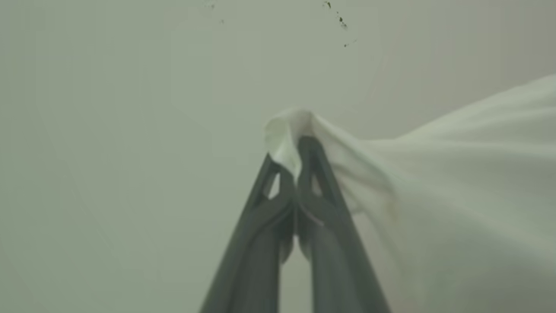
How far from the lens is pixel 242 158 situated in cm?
29.7

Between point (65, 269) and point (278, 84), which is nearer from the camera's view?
point (278, 84)

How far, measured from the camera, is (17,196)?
333 mm

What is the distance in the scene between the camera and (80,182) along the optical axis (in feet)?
1.06

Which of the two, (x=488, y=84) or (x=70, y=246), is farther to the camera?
(x=70, y=246)

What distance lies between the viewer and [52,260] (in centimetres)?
33.1

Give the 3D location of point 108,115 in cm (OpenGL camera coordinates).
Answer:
(-14.4, 3.6, -32.9)

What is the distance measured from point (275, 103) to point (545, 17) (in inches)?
8.38

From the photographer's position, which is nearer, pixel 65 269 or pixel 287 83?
pixel 287 83

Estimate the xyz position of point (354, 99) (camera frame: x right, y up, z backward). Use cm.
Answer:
(5.8, 4.4, -27.9)

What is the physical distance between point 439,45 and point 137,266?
0.29 metres

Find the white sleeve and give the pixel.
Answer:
(544,180)

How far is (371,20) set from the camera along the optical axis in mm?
274

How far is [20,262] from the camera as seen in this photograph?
0.34 meters

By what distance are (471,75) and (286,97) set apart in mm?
140

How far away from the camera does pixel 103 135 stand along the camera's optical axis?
0.32 metres

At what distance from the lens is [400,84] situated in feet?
0.89

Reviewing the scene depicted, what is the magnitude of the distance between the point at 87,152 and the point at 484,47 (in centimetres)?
32.5
